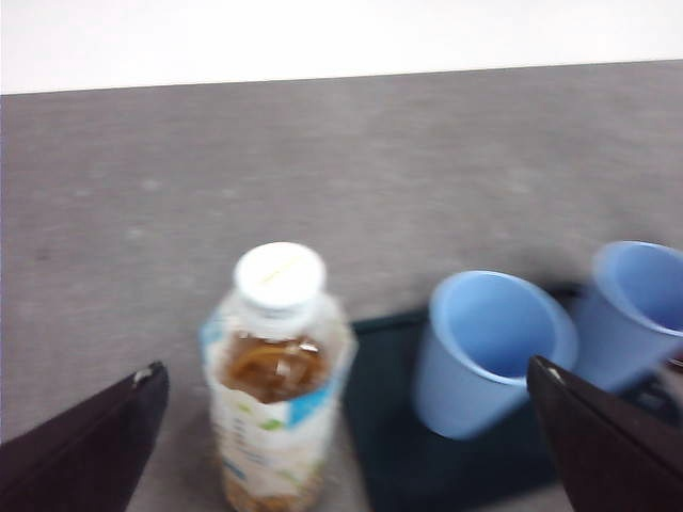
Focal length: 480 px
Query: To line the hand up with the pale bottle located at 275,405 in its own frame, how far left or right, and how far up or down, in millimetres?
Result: left 31 mm, down 53 mm
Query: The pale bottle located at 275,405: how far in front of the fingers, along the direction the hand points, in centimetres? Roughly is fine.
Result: 6 cm
